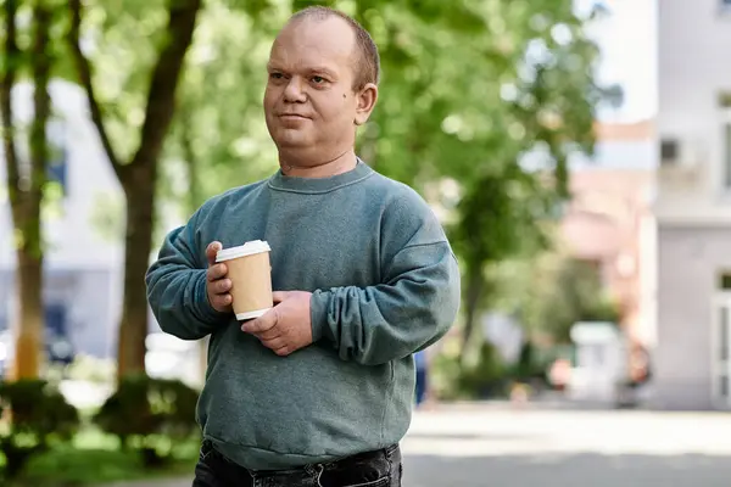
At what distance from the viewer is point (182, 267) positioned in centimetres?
385

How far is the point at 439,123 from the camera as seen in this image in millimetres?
24969

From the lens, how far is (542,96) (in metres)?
33.8

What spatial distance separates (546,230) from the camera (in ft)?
124

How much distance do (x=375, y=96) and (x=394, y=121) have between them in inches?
847

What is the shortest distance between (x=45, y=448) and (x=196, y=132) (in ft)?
59.6

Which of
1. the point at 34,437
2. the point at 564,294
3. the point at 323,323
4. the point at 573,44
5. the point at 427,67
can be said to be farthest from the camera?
the point at 564,294

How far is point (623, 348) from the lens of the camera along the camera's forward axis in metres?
52.5

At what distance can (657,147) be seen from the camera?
3631cm

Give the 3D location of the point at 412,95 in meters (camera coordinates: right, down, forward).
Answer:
(0.51, -1.62, 18.47)

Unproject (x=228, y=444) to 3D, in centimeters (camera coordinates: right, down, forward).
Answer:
(-30, 44, 370)

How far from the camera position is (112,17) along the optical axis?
18984mm

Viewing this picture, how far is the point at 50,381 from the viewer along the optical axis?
45.7 ft

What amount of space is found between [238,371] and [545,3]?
2533cm

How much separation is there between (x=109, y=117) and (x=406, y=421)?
14.2 m

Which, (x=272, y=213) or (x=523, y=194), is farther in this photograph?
(x=523, y=194)

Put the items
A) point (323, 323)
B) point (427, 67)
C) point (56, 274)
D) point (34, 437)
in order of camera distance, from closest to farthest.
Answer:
1. point (323, 323)
2. point (34, 437)
3. point (427, 67)
4. point (56, 274)

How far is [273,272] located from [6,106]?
594 inches

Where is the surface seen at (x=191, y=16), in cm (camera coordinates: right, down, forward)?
(-157, -206, 1532)

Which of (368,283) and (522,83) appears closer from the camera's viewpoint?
(368,283)

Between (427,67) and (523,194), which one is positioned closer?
(427,67)

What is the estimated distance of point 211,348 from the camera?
3779 mm

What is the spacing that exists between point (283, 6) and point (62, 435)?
166 inches
